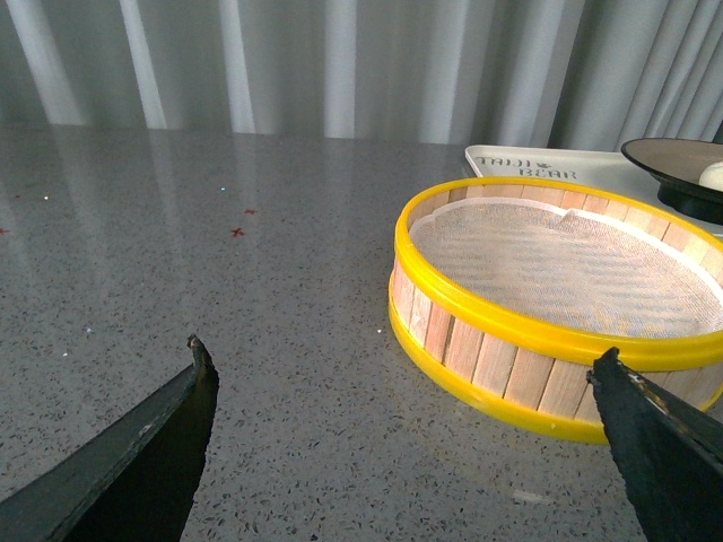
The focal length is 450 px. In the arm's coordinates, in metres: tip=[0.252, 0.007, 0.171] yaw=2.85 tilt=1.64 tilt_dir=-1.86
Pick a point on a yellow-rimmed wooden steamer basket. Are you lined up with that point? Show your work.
Yellow-rimmed wooden steamer basket: pixel (513, 364)
Going straight down, the gripper lands: below the picture
Error right in the picture ≈ 0.069 m
Error up in the picture ≈ 0.101 m
Picture right, in the arm's axes = (cos(yaw), sin(yaw)) = (cos(2.85), sin(2.85)) = (-0.958, 0.287)
Picture up, in the arm's axes = (-sin(yaw), cos(yaw)) = (-0.287, -0.958)
Move = error right × picture right + error up × picture up = 0.069 × (-0.958, 0.287) + 0.101 × (-0.287, -0.958) = (-0.095, -0.077) m
Goal = tip + move = (0.252, 0.007) + (-0.095, -0.077) = (0.157, -0.070) m
Length of the move = √((-0.095)² + (-0.077)²) = 0.122 m
Lined up (within 0.02 m)? 0.122 ≥ 0.02, so no
